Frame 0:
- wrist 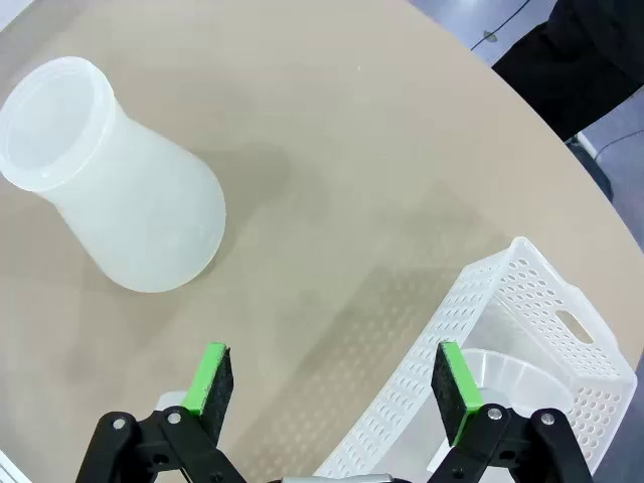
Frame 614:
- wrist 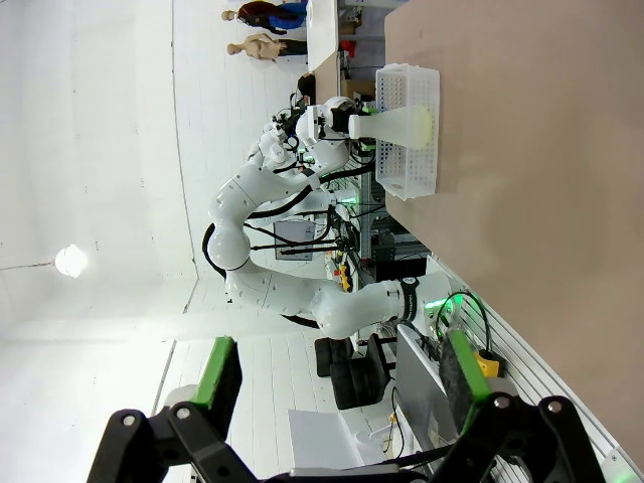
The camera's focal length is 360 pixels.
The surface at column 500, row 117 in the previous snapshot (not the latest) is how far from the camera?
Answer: Somewhere near 31.4 centimeters.
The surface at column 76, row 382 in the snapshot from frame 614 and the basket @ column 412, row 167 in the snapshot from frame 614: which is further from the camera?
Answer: My answer is the surface at column 76, row 382 in the snapshot from frame 614.
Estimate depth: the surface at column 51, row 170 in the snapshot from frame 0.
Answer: 8.8 centimeters or so.
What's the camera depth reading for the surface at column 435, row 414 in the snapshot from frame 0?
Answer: Maybe 26.6 centimeters.
